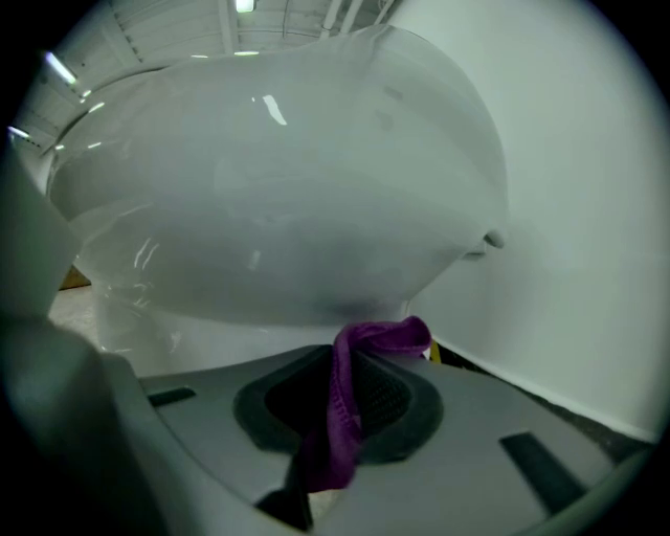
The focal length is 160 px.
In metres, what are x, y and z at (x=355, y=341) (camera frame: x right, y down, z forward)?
(0.011, 0.053, 0.105)

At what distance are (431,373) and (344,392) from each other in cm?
5.5

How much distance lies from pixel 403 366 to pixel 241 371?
7.7 centimetres

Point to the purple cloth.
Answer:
[351,394]

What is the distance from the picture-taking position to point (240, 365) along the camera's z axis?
0.061 metres

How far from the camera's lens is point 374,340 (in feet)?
0.346

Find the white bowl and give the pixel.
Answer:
[273, 208]

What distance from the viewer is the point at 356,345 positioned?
10.4 cm

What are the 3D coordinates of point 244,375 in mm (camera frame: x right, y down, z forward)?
(-42, 47, 55)

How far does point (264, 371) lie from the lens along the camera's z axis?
0.061m

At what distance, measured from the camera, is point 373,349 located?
104 millimetres

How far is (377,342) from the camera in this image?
10.5 cm

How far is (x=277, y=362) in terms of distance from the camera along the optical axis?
0.071 metres

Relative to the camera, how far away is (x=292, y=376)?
0.207 feet
